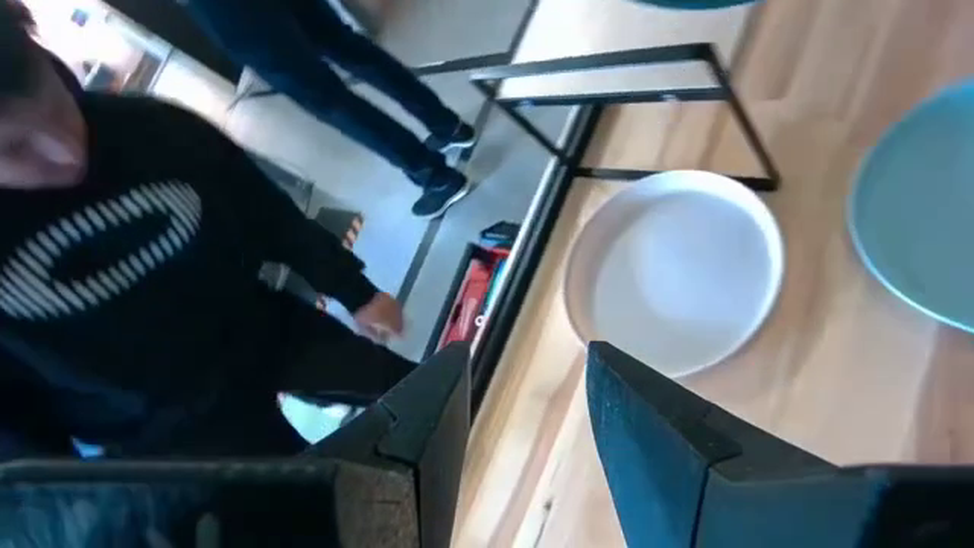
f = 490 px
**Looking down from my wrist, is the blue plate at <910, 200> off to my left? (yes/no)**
No.

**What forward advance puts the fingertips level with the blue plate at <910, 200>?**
23.6 cm.

